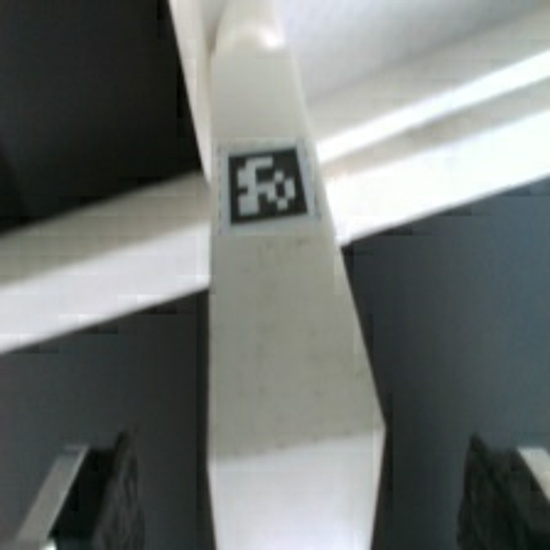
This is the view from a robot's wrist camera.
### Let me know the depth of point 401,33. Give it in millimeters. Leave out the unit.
189

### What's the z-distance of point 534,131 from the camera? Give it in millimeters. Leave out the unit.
179

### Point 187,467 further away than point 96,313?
yes

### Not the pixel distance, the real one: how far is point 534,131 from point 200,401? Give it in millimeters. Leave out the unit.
208

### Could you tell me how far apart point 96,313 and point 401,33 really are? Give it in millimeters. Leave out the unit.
169

